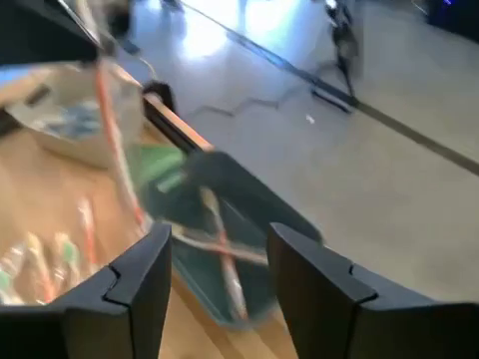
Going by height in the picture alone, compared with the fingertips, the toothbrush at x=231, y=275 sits lower.
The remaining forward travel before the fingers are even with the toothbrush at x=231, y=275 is 8.7 inches.
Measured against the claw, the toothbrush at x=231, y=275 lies right.
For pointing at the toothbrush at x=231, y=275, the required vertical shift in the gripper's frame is down.
